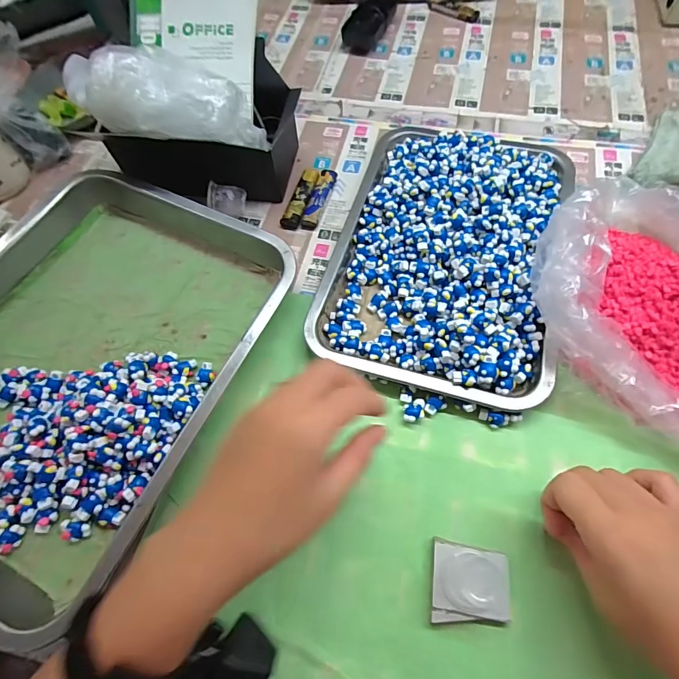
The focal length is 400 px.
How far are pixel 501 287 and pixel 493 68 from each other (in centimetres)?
38.4

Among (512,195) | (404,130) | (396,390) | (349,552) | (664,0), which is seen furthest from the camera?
(664,0)

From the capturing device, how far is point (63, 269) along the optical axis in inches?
15.94

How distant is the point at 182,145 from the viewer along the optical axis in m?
0.409

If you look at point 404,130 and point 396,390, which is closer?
point 396,390

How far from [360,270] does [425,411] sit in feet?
0.489

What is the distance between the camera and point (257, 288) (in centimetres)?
40.6

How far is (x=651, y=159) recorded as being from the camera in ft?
1.433

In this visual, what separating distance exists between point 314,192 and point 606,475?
0.371m

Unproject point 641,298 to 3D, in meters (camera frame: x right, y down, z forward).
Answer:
(0.258, -0.035, 0.344)

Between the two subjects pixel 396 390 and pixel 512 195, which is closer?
pixel 396 390

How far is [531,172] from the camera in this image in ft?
1.366

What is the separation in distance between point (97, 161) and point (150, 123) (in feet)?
0.522

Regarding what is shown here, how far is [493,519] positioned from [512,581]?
39mm

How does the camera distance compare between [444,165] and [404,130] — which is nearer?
[444,165]

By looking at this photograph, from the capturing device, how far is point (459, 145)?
1.426 ft

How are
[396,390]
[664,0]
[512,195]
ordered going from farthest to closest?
[664,0] > [512,195] > [396,390]

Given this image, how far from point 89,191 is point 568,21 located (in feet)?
2.231

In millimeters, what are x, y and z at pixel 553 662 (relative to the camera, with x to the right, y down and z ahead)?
(133, 200, 251)

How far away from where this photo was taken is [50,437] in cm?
32.1

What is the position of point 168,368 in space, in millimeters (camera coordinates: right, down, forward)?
(-153, 26, 360)

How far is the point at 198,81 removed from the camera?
388mm

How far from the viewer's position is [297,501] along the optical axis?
0.677 ft
